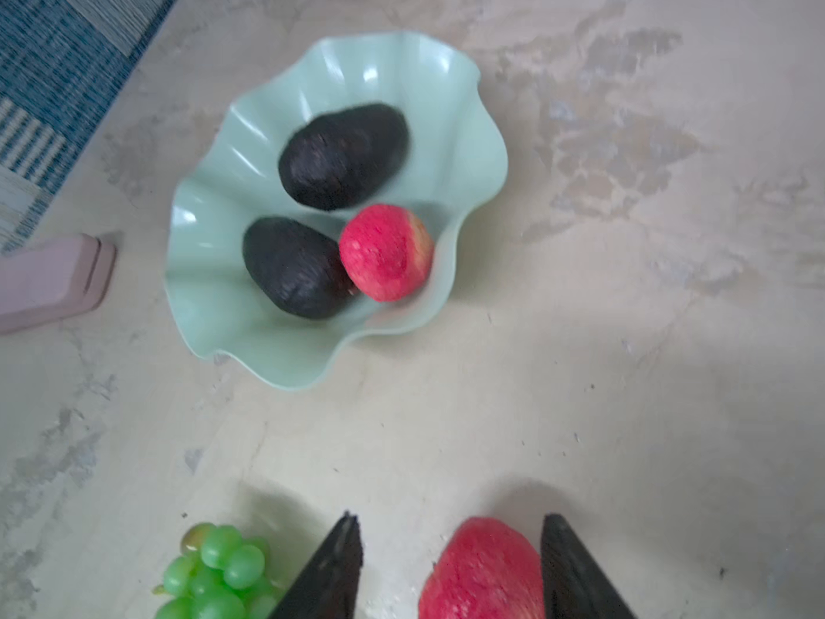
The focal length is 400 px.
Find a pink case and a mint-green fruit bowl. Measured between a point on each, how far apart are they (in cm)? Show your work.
Pink case: pixel (37, 286), depth ≈ 36.0 cm
Mint-green fruit bowl: pixel (400, 68), depth ≈ 26.8 cm
Difference across the image ≈ 36.7 cm
Depth difference = 36.0 - 26.8 = 9.2 cm
Distance = sqrt(difference across the image^2 + depth difference^2) = sqrt(36.7^2 + 9.2^2) = 37.8 cm
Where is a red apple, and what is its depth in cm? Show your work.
Position in the image: (384, 240)
Opposite edges: (349, 276), (424, 226)
Apparent size = sqrt((424 - 349)^2 + (276 - 226)^2) = 90 px
Physical size ≈ 5.1 cm
Depth = focal length * physical size / apparent size = 400 * 5.1 / 90 = 22.7 cm
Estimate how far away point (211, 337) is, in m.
0.235
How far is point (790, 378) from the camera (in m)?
0.187
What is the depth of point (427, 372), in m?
0.244
